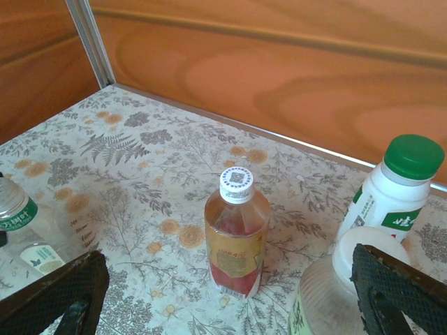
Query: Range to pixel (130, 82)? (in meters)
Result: Around 0.784 m.
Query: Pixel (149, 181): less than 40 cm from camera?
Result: No.
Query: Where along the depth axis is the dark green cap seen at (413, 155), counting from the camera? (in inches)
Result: I'd say 8.5 in.
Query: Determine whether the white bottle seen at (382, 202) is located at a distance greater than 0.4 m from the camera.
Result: No.
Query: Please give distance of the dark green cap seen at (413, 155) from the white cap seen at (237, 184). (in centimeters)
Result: ~14.3 cm
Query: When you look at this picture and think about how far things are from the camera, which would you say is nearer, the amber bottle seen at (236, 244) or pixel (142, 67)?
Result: The amber bottle seen at (236, 244) is closer.
